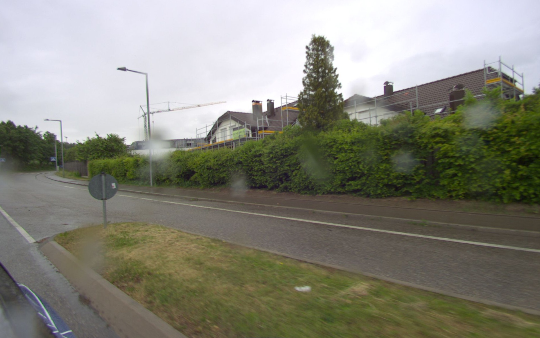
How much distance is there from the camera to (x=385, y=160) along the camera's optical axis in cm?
974

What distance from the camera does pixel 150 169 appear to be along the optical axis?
66.5 ft

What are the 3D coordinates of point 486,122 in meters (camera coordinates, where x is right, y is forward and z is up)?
(6.47, 8.20, 1.29)

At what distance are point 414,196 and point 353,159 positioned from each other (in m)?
2.35

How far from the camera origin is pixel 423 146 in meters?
10.6

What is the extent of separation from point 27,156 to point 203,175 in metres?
84.1

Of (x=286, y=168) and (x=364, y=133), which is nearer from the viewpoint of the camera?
(x=364, y=133)

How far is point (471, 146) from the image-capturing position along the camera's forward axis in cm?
825

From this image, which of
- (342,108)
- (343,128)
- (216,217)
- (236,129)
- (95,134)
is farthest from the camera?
(95,134)

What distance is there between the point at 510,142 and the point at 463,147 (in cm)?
108

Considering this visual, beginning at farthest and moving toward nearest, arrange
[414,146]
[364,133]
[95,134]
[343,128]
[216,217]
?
[95,134] > [216,217] > [343,128] > [364,133] > [414,146]

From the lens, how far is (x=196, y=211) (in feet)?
34.3

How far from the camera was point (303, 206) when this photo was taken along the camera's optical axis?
39.1 ft

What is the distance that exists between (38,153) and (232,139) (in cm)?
7714

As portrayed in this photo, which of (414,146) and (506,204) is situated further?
(414,146)

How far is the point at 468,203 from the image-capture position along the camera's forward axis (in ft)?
27.2

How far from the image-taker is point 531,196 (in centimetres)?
756

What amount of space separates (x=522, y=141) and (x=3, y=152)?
96916mm

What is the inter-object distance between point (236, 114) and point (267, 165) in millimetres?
17838

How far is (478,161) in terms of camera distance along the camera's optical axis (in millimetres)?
8026

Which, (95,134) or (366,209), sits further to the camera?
(95,134)

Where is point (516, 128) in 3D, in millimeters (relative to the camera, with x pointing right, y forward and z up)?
(6866, 7674, 1058)

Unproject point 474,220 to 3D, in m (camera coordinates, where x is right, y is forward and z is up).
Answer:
(5.89, 7.92, -1.44)
